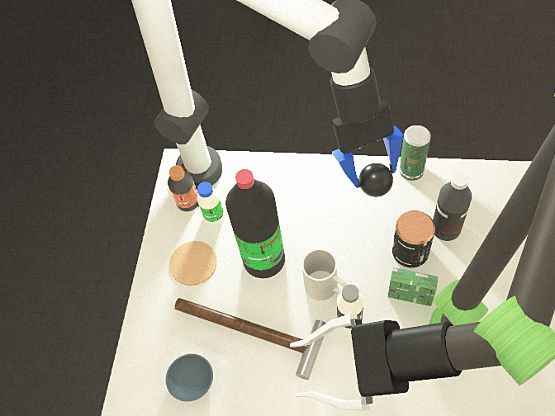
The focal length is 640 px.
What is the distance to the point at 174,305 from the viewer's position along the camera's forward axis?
4.148 ft

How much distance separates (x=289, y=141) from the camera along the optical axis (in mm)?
2509

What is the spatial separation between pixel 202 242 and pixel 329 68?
522mm

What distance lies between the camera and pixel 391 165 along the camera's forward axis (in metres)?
1.142

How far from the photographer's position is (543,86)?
2538 millimetres

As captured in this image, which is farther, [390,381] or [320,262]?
[320,262]

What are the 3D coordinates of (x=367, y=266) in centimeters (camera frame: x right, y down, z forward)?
(18.2, 11.8, 129.6)

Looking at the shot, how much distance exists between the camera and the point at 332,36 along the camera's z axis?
93.1 cm

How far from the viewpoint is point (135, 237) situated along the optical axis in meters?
2.349

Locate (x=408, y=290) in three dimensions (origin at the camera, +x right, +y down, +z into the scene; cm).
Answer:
(24.7, 15.7, 120.7)

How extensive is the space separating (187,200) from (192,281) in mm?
176

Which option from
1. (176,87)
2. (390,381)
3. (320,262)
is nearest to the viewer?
(390,381)

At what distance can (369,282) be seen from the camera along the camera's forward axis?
1277 mm

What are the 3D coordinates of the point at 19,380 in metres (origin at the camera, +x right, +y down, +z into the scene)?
(-0.851, 0.568, 2.109)

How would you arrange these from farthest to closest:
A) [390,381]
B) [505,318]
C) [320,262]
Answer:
[320,262] > [390,381] > [505,318]

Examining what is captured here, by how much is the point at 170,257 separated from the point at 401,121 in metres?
1.440

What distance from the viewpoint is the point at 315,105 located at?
2590 mm

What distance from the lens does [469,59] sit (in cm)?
264.4

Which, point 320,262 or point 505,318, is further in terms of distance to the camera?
point 320,262

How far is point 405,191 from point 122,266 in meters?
1.259

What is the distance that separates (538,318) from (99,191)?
206.2 cm

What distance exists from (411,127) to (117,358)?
74.2cm
